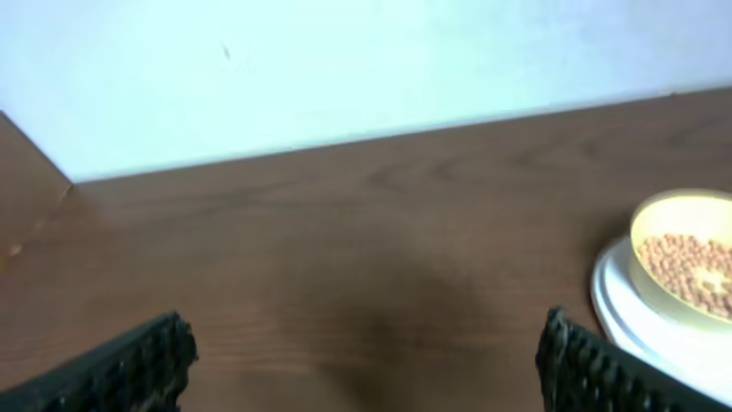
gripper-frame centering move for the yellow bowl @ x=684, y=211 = 26.8 centimetres right, 6.9 centimetres down
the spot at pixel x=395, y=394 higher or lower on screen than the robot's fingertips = lower
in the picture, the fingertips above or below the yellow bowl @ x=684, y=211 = below
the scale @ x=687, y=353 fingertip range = 31.2 centimetres
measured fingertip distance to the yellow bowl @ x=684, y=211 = 34.6 centimetres
